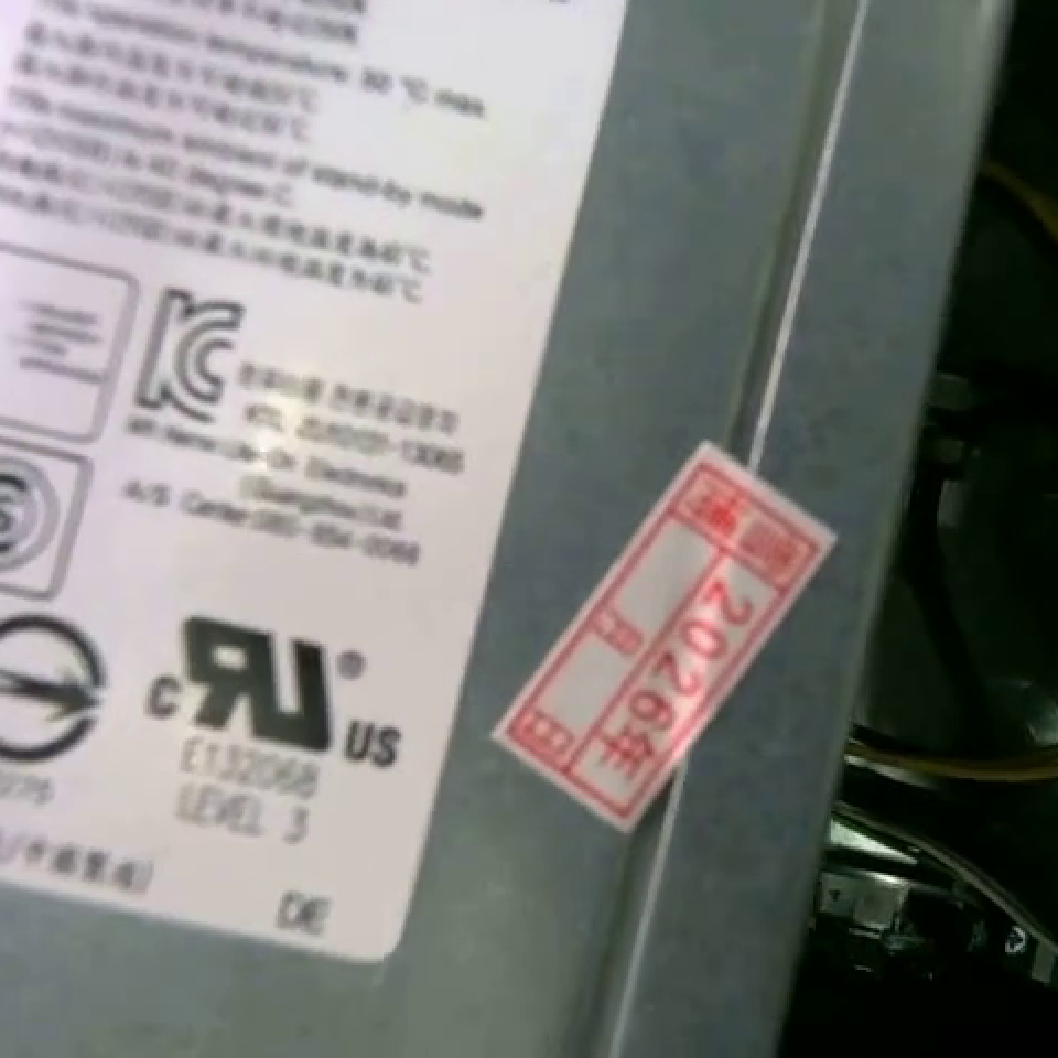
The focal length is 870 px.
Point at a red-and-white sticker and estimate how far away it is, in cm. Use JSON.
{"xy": [726, 552], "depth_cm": 3.6}
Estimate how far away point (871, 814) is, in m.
0.176
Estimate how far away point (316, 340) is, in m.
0.036
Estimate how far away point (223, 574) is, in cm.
3.5
